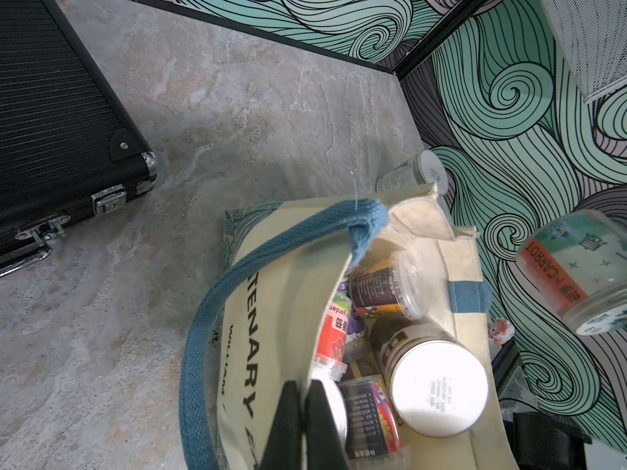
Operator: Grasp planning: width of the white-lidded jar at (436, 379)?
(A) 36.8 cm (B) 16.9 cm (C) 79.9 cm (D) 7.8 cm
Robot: D
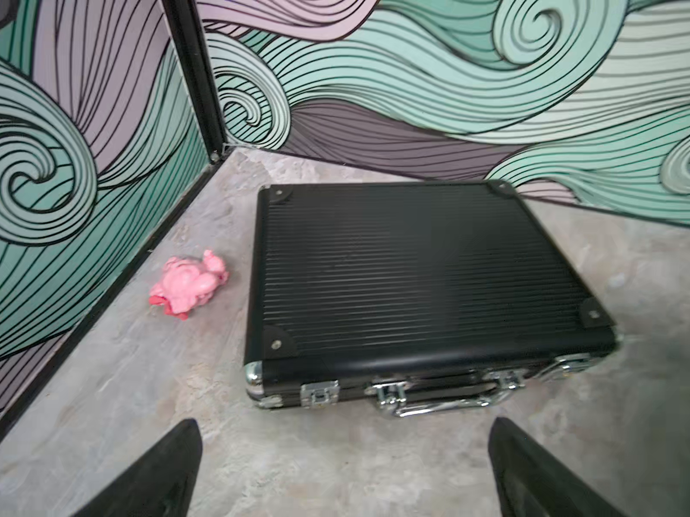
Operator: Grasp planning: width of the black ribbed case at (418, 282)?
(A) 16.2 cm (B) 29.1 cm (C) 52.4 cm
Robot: B
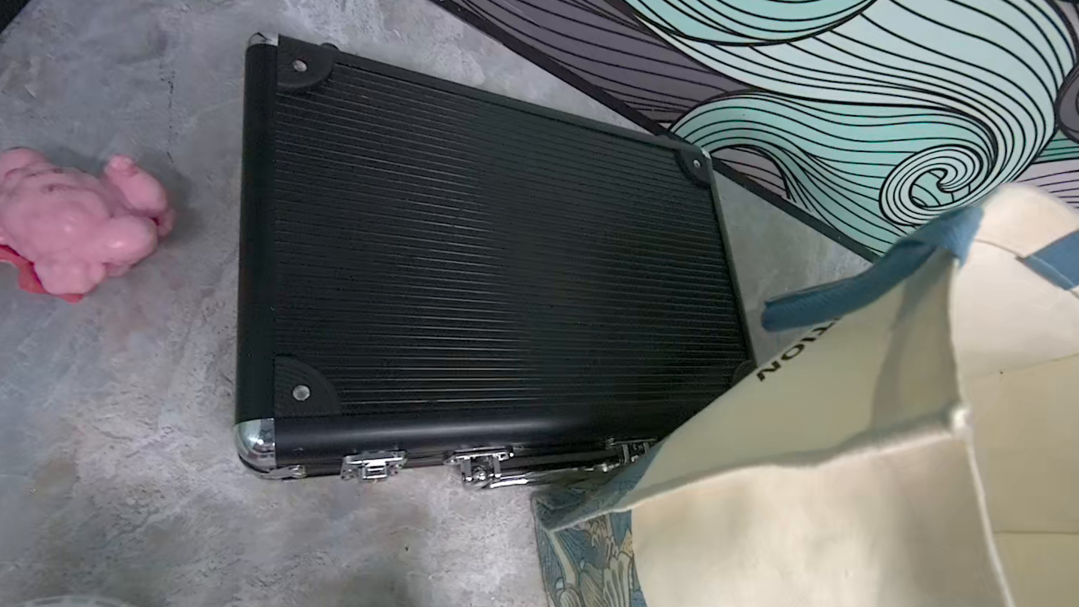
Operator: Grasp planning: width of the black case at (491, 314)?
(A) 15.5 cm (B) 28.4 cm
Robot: B
